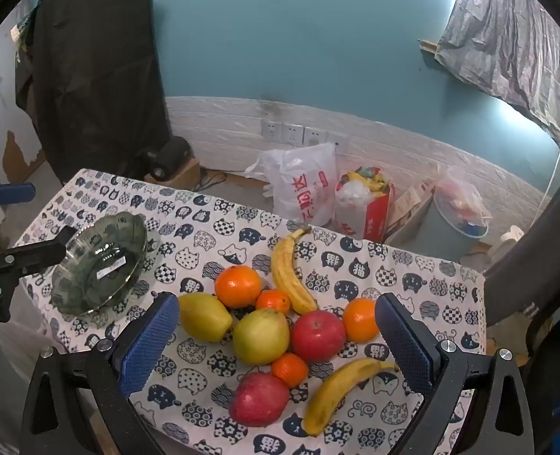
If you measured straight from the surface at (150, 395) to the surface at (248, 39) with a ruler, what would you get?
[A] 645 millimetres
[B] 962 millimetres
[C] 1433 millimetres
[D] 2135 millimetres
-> [B]
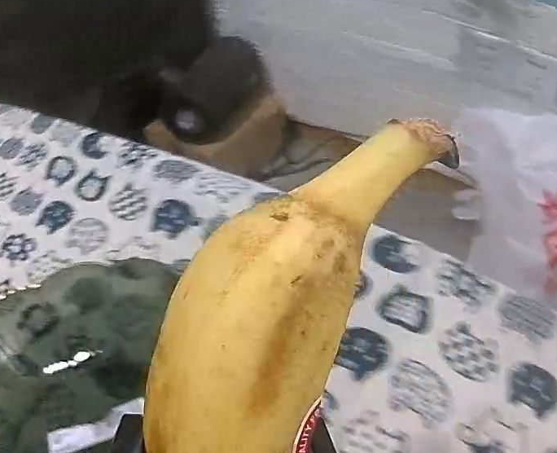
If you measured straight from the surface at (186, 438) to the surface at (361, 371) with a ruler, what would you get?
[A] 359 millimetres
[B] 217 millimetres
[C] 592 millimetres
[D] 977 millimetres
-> [B]
